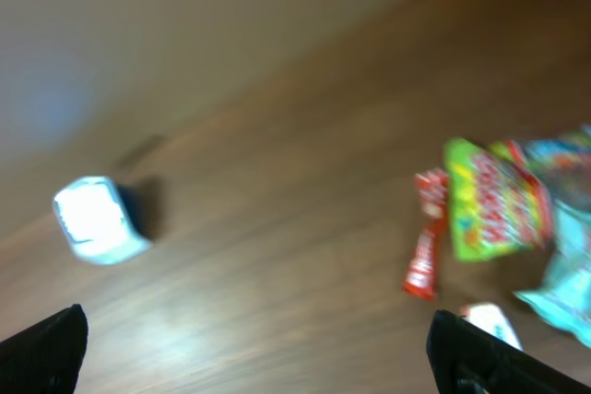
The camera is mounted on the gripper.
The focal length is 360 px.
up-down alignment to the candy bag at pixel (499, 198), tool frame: 9.2 centimetres down
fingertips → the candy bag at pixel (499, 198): 39.5 centimetres
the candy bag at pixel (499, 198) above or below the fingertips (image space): above
